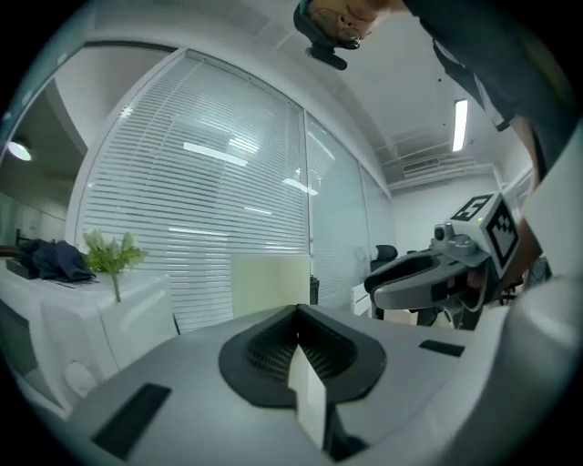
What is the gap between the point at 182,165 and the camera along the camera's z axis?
44.0 cm

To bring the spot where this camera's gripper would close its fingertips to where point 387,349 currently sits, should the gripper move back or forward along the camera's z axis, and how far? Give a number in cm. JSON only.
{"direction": "back", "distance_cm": 6.9}

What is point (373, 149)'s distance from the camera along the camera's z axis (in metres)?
2.51

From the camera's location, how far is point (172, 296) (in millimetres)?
371

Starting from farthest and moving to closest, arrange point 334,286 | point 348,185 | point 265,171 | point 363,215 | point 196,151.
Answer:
1. point 363,215
2. point 348,185
3. point 334,286
4. point 265,171
5. point 196,151

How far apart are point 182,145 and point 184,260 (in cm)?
48.9

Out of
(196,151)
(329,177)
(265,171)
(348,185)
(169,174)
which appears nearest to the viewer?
(169,174)

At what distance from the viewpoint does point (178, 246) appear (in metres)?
0.42

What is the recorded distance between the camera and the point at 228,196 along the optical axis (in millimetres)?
566

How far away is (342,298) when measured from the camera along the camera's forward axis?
103.8 cm

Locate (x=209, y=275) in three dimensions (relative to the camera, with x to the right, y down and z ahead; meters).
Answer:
(-0.325, 0.157, 0.474)

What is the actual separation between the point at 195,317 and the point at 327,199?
42.20 inches

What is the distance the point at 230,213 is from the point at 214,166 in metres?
0.23

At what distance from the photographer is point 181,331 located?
356 millimetres

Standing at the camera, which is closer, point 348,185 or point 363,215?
point 348,185

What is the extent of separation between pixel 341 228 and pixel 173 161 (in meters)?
1.16

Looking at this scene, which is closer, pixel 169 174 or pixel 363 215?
pixel 169 174

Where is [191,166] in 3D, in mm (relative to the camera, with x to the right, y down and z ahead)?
(-423, -288, 464)

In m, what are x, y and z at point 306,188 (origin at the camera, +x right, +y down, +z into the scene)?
(0.091, -0.312, 0.901)

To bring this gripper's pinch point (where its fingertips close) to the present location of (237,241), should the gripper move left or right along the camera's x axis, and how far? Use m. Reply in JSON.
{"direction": "left", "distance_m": 0.250}

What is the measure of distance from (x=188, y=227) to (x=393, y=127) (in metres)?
3.37

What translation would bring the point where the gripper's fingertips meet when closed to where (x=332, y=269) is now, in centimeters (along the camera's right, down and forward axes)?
(28.7, 20.6, 86.7)

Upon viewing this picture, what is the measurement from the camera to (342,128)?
1.51 m

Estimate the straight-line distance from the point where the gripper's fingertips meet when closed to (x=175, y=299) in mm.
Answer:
533

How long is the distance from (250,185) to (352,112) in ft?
8.27

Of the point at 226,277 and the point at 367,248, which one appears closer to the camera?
the point at 226,277

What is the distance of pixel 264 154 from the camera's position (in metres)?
0.72
